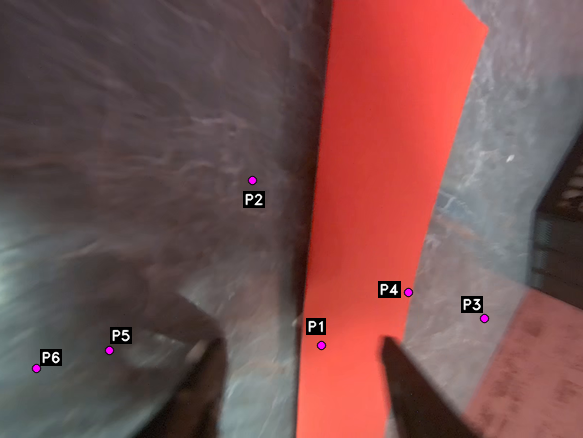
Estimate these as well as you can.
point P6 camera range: 6.5 cm.
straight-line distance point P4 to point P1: 8.1 cm.
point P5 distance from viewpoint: 7.4 cm.
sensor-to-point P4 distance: 17.4 cm.
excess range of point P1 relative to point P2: 5.1 cm.
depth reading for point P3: 34.6 cm.
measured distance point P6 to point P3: 45.7 cm.
